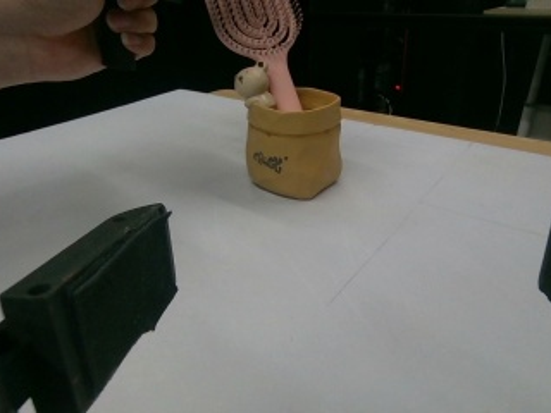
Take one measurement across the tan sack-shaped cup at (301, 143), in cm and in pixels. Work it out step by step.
Physical size ≈ 7.7 cm
Endpoints: (247, 143), (338, 143)
Size in pixels = 338 - 247 = 91 px
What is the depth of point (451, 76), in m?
1.649
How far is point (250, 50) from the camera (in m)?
0.299
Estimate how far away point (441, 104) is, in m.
1.749
